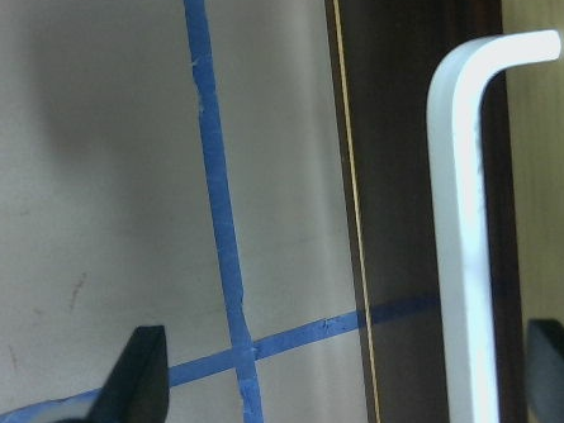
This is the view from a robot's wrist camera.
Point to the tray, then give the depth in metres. I can't see the tray here.
